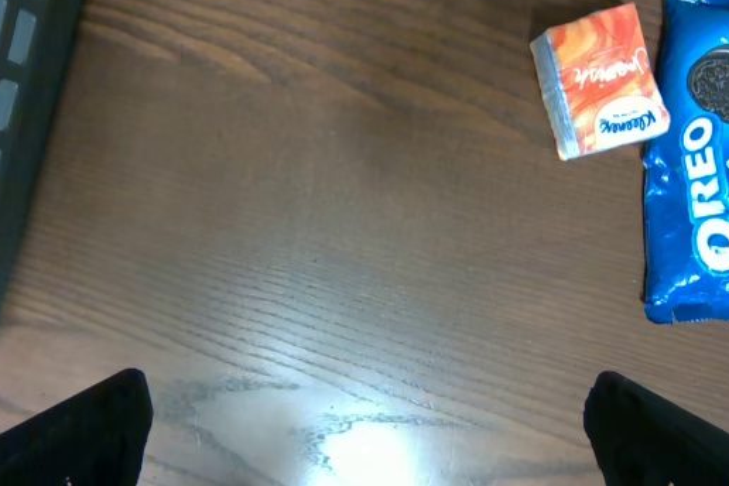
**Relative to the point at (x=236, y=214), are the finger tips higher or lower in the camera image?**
Lower.

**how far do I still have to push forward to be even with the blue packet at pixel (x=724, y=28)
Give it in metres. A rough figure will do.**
About 0.20 metres.

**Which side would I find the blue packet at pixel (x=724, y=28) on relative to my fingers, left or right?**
Right.

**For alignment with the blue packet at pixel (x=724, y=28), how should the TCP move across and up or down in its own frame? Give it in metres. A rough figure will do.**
Right 0.19 metres; up 0.06 metres.

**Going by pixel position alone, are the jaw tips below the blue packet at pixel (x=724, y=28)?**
Yes.

